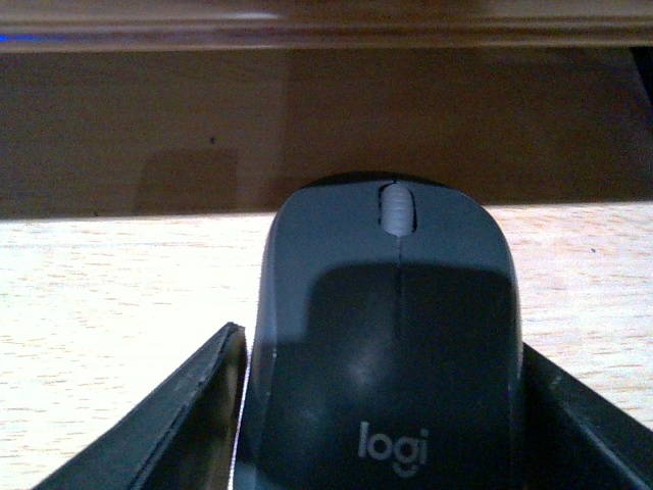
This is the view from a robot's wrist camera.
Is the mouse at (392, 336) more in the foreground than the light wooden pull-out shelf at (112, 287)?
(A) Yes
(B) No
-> A
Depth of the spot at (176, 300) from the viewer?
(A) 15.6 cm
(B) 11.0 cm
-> B
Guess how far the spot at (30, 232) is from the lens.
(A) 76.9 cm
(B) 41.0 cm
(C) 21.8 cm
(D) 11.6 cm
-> D
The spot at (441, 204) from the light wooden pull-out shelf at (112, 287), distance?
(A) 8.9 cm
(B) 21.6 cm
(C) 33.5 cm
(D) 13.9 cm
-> A
